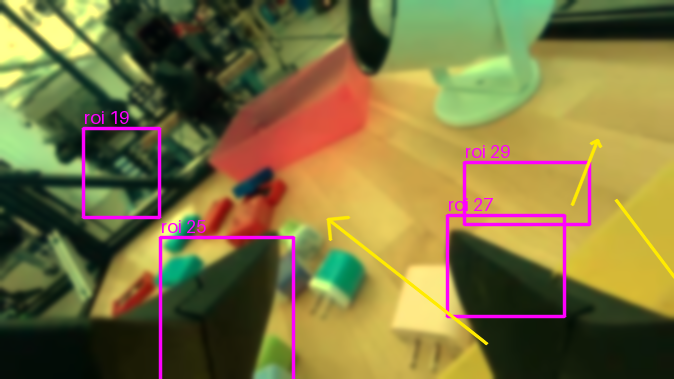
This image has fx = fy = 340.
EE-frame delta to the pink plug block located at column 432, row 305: 2 inches right / 3 inches down / 2 inches forward
